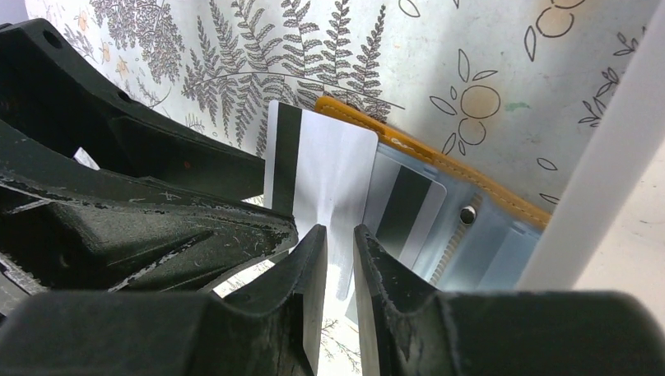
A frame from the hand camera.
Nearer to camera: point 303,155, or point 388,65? point 388,65
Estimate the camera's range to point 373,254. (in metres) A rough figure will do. 0.11
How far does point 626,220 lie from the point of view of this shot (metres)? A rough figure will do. 0.09
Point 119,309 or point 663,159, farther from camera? point 663,159
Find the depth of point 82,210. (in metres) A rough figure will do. 0.12
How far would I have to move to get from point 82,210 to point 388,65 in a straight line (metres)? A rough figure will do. 0.12
